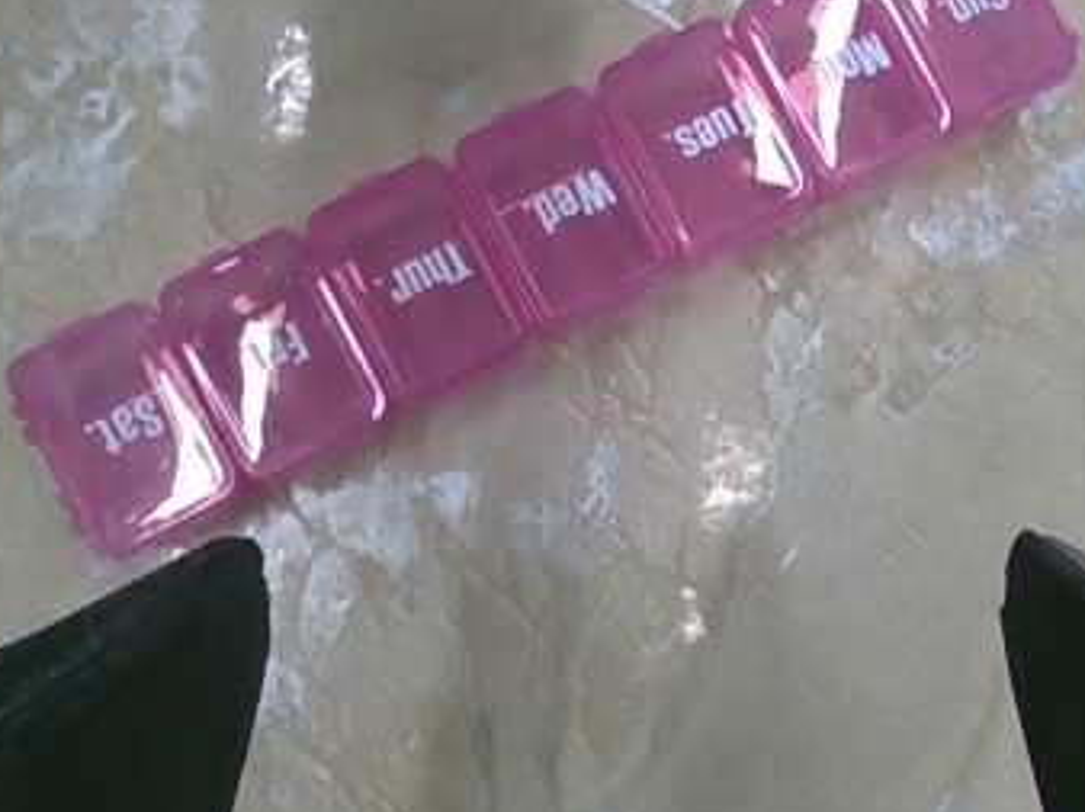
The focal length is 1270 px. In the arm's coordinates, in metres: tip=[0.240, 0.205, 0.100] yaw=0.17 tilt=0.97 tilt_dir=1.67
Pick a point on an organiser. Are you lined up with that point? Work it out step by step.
Organiser: at (274, 361)
Going straight down, the gripper lands at: (590, 549)
Gap right in the picture ~ -0.055 m
Gap up in the picture ~ 0.032 m
Picture right, in the arm's axes = (cos(yaw), sin(yaw)) = (cos(0.17), sin(0.17)) = (0.986, 0.169)
Picture up, in the arm's axes = (-sin(yaw), cos(yaw)) = (-0.169, 0.986)
Move = gap right * picture right + gap up * picture up = -0.055 * (0.986, 0.169) + 0.032 * (-0.169, 0.986) = (-0.060, 0.022) m
Goal = tip + move = (0.240, 0.205) + (-0.060, 0.022) = (0.180, 0.227) m
Length of the move = sqrt((-0.060)**2 + 0.022**2) = 0.064 m
Lined up (within 0.02 m)? 0.064 >= 0.02, so no
